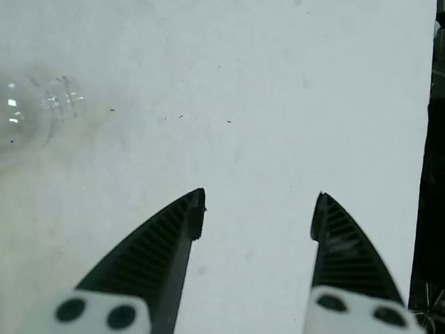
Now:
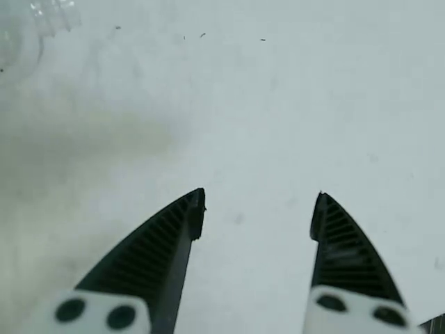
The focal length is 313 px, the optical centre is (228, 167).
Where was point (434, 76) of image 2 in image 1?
[369, 153]
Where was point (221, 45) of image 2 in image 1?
[195, 124]
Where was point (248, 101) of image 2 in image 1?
[214, 170]
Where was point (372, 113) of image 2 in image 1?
[318, 182]
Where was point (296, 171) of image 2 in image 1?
[253, 230]
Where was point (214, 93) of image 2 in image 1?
[186, 163]
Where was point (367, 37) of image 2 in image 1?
[314, 121]
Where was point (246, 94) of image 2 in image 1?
[213, 164]
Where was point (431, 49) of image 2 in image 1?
[367, 131]
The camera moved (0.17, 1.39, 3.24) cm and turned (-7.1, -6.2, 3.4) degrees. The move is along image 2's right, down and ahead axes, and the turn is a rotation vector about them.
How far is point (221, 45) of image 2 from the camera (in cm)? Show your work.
Same point in image 1: (195, 124)
Lens distortion: small
Without the rotation = (195, 124) rotated by (7.1, 6.2, -3.4) degrees = (225, 85)
Shift in y = 85 − 45 = 40 px
Pixels from centre = 85 − 167 = -82 px
Depth = (focal length × move down − pixels from centre × move ahead) / shift = (313 × 1.39 − (-82) × 3.24) / 40 = (435.07 − (-265.68)) / 40 = 700.75 / 40 = 17.5 cm
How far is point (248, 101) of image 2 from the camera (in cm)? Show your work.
Same point in image 1: (214, 170)
Lens distortion: small
Without the rotation = (214, 170) rotated by (7.1, 6.2, -3.4) degrees = (247, 131)
Shift in y = 131 − 101 = 30 px
Pixels from centre = 131 − 167 = -36 px
Depth = (focal length × move down − pixels from centre × move ahead) / shift = (313 × 1.39 − (-36) × 3.24) / 30 = (435.07 − (-116.64)) / 30 = 551.71 / 30 = 18.4 cm
